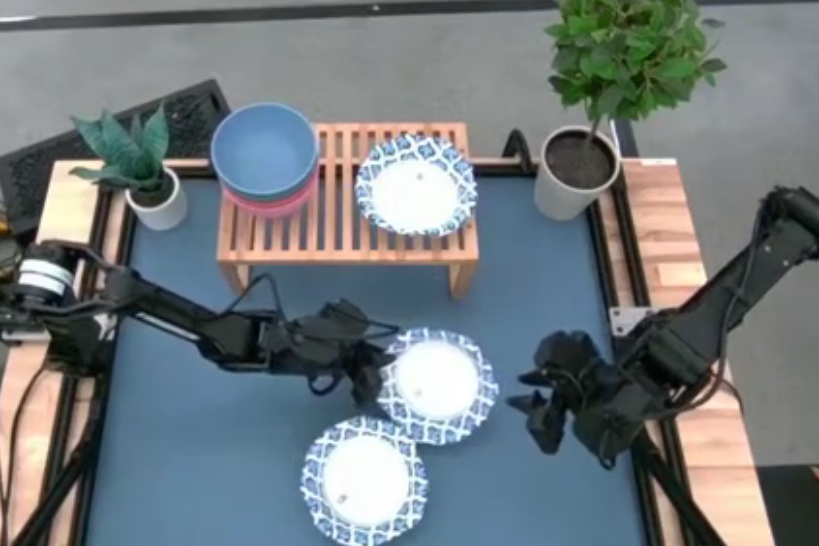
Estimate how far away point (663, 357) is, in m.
0.677
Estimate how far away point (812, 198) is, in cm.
73.1
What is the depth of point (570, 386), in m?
0.767
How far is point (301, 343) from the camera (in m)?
0.768
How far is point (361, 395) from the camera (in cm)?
83.4
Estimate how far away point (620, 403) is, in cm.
67.1
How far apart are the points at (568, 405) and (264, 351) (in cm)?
39.7
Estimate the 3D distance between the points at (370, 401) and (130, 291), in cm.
34.8
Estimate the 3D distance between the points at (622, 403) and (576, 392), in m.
0.115
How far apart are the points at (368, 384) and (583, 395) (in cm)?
27.2
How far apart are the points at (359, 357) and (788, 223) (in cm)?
54.3
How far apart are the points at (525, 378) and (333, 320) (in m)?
0.287
